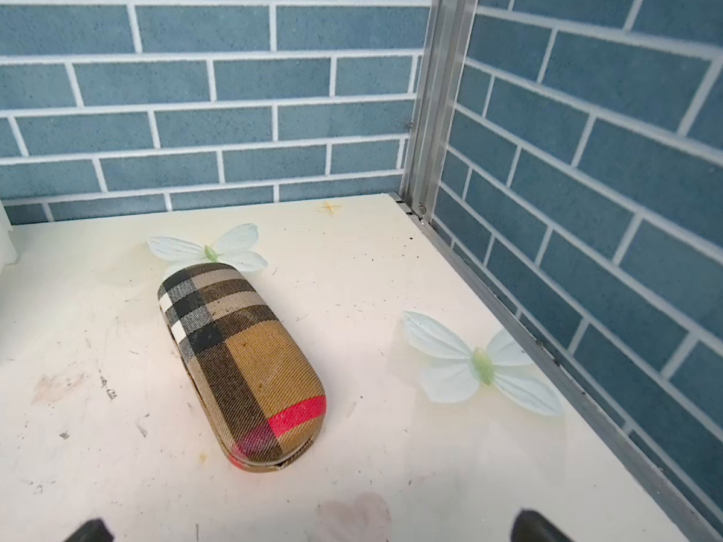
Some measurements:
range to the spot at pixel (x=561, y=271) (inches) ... 15.6
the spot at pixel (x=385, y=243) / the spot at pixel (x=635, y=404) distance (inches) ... 9.1
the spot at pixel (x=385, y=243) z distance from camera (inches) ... 16.3
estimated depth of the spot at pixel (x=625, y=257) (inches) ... 13.4
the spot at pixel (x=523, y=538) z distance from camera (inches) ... 3.6
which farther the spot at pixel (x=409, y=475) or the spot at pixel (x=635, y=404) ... spot at pixel (x=635, y=404)
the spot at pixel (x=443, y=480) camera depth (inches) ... 8.7
